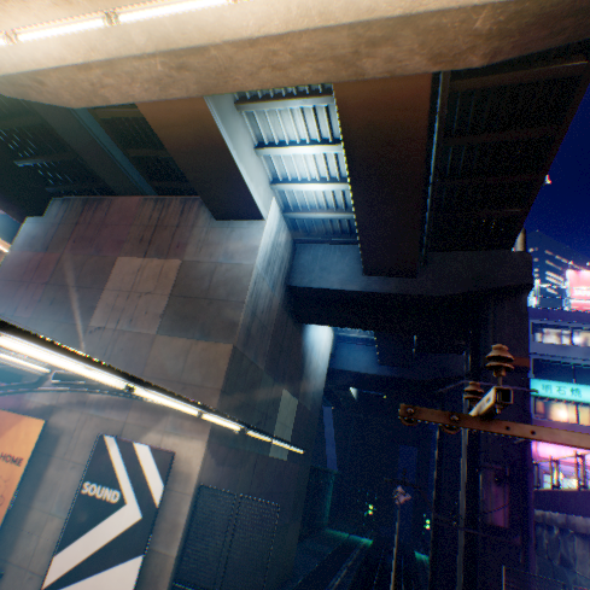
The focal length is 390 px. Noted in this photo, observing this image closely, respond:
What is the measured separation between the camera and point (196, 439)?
37.3 ft

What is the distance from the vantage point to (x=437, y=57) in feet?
23.2

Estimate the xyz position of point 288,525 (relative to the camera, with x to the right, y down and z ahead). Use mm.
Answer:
(-341, 12531, 20708)

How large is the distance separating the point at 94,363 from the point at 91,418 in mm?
9510

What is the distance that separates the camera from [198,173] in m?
12.6

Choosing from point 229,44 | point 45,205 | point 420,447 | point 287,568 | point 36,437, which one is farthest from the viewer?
point 420,447

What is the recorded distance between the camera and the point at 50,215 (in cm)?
1763

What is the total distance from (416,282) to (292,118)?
8040 mm

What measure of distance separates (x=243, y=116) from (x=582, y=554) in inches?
621

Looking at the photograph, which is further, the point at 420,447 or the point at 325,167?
the point at 420,447

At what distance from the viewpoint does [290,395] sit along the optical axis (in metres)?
19.0

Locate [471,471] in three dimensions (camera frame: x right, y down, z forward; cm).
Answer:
(624, 627, 1379)

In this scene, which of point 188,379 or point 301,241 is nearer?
point 188,379

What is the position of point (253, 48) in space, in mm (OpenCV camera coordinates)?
(-801, -4751, 7545)

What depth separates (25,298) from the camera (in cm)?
1566

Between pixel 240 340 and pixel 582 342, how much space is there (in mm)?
30702

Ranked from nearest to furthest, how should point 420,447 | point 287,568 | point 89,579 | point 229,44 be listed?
point 229,44 → point 89,579 → point 287,568 → point 420,447

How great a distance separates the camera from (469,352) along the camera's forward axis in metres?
15.6

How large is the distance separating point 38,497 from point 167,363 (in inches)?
222

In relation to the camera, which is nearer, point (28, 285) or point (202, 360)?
point (202, 360)

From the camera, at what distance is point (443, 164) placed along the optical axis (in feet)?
41.2

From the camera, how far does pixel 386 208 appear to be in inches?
488

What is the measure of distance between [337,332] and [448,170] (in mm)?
17065
